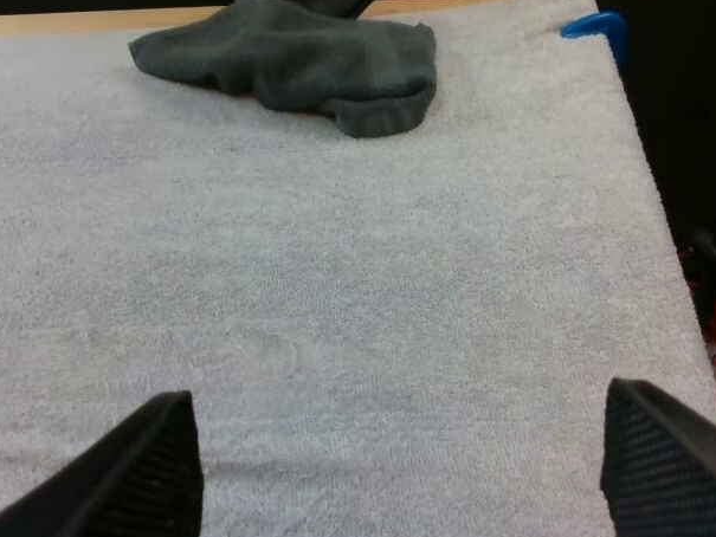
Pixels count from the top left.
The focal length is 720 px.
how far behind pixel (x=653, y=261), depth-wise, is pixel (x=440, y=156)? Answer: 86 millimetres
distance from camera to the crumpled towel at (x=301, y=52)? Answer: 558 millimetres
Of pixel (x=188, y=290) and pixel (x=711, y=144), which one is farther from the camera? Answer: pixel (x=711, y=144)
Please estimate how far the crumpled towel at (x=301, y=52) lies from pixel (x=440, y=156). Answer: 137 millimetres
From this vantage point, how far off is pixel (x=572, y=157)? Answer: 516 millimetres
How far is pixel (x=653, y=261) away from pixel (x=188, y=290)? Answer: 285 millimetres
